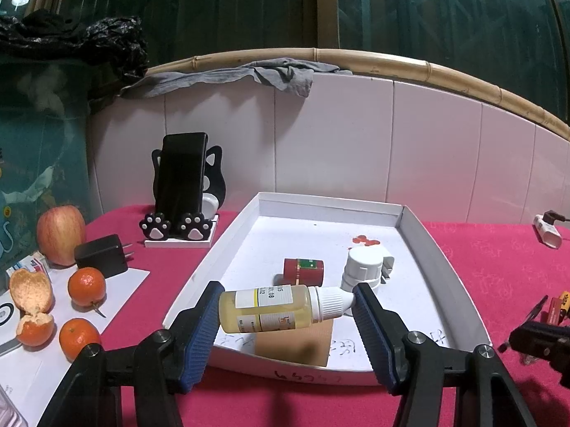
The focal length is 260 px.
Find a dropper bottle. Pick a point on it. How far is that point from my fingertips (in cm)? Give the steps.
Where the fingertips would meet: at (286, 292), depth ≈ 13.1 cm
Dropper bottle: at (285, 305), depth ≈ 10.3 cm
Forward = object depth - fingertip depth = 10.3 - 13.1 = -2.8 cm
Right of the fingertips ≈ -0.1 cm
Down from the fingertips ≈ -0.2 cm
Distance = √(forward² + right² + down²) = √((-2.8)² + (-0.1)² + (-0.2)²) = 2.8 cm
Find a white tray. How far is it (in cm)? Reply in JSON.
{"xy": [277, 227], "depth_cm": 39.8}
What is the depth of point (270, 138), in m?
0.40
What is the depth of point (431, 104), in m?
0.35
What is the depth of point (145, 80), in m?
0.34
